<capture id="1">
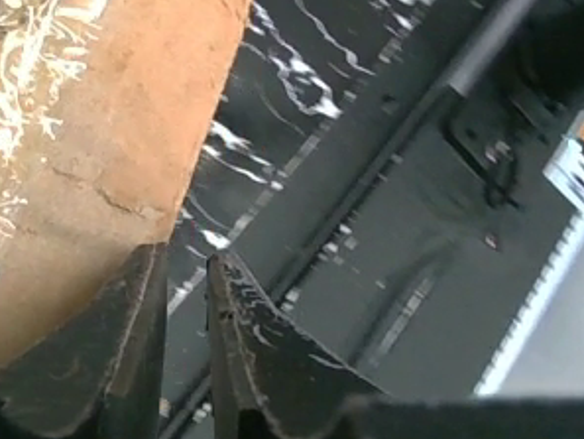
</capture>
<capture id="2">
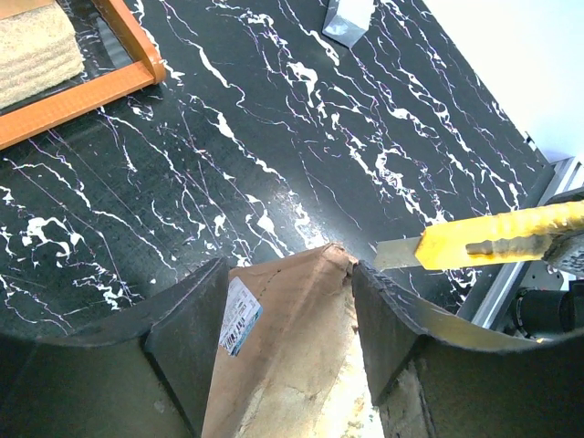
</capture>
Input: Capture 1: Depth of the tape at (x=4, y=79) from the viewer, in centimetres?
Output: 13.2cm
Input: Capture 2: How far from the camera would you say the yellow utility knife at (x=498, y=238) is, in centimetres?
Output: 12.0cm
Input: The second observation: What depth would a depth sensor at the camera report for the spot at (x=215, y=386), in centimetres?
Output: 15.8cm
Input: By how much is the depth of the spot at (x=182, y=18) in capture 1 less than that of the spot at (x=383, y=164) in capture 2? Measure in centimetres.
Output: 29.2cm
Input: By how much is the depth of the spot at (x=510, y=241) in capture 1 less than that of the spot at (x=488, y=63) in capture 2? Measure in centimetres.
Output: 7.4cm
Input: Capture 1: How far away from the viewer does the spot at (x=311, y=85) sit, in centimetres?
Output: 43.7cm
